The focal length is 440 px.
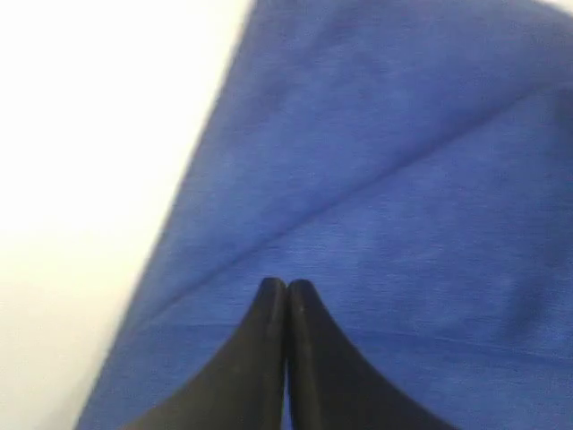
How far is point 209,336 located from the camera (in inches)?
7.17

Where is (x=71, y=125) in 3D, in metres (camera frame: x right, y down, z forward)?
(-0.090, -0.030, 0.187)

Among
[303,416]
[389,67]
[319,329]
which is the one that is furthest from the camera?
[389,67]

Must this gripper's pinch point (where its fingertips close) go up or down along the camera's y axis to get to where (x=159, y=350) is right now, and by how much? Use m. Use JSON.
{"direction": "down", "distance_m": 0.032}

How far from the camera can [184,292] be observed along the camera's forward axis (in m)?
0.185

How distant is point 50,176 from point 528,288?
0.204 m

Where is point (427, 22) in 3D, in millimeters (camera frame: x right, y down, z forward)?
(57, -70, 180)

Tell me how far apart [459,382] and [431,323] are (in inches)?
1.05

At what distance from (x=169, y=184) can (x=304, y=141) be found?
0.060 meters

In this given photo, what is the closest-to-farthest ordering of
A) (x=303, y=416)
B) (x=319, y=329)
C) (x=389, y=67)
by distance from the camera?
(x=303, y=416), (x=319, y=329), (x=389, y=67)

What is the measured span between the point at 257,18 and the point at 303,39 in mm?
21

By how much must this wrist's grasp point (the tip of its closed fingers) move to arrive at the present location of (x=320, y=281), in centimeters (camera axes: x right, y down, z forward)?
(1.5, 0.3, 6.0)

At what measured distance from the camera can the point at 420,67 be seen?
18.0 cm

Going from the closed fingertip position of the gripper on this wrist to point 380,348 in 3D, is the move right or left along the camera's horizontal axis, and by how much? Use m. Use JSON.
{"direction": "right", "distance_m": 0.039}

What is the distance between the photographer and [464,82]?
0.179m

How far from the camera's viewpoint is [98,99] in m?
0.186

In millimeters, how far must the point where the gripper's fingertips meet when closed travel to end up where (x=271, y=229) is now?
65

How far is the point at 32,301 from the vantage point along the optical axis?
19.0 cm

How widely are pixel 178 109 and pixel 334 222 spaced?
0.263 feet

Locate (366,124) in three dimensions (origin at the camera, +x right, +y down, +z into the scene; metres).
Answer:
(0.033, -0.029, 0.181)

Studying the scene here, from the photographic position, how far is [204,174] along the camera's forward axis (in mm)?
184

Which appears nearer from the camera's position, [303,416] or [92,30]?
[303,416]

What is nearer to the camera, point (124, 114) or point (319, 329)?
point (319, 329)

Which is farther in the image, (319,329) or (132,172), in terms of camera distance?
(132,172)

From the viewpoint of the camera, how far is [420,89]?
0.590 feet

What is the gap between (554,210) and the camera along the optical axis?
181mm

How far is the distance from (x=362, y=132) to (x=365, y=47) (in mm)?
34
